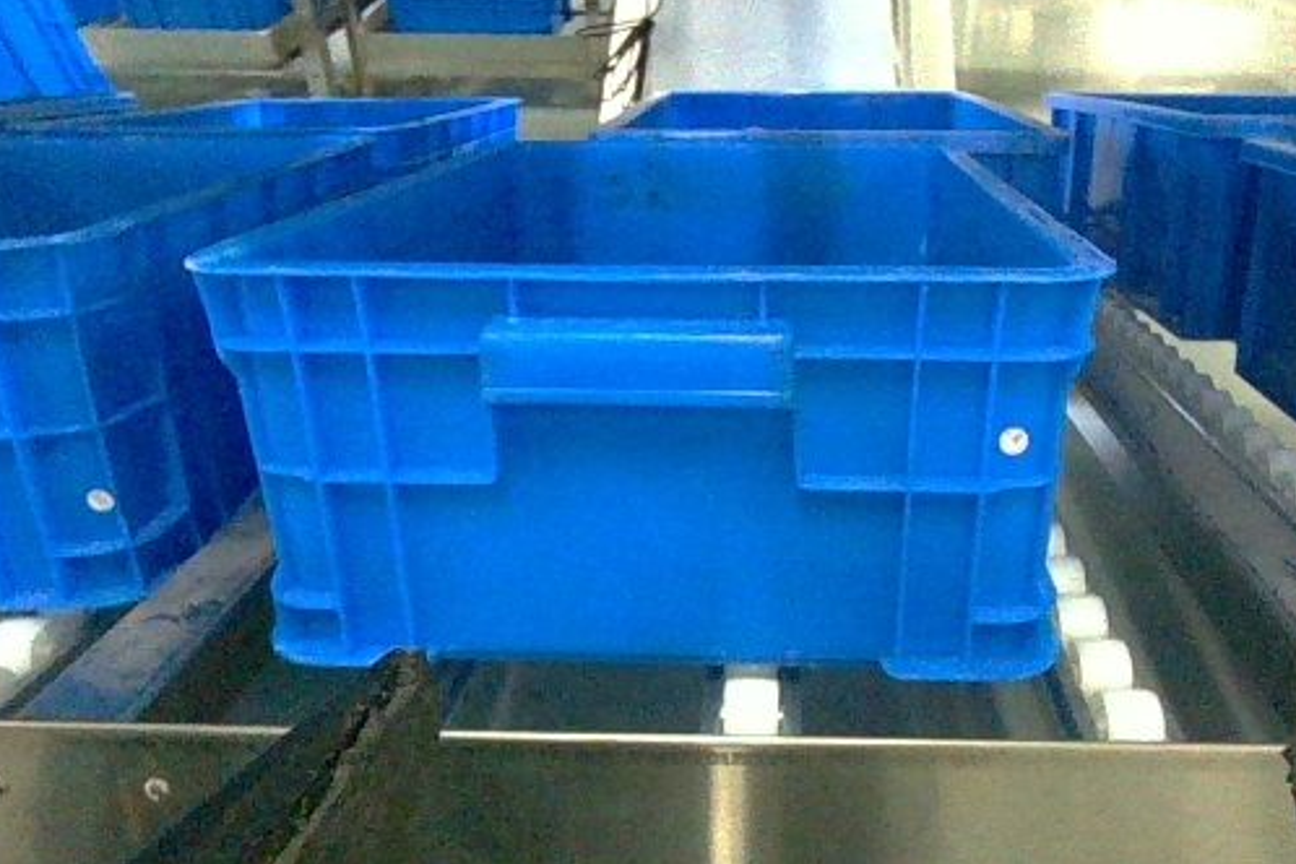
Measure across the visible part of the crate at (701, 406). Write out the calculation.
True size ≈ 29.1 cm
Opposite edges: (242, 396), (1062, 414)
Apparent size = √((1062 - 242)² + (414 - 396)²) = 820 px
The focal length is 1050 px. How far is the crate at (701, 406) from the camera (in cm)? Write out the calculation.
Depth = focal length × true size / apparent size = 1050 × 29.1 / 820 = 37.3 cm
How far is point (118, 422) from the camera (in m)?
0.437
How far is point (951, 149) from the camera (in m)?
0.718
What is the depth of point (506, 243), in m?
0.710
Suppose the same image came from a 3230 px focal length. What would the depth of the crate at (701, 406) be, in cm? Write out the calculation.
Depth = focal length × true size / apparent size = 3230 × 29.1 / 820 = 114.6 cm
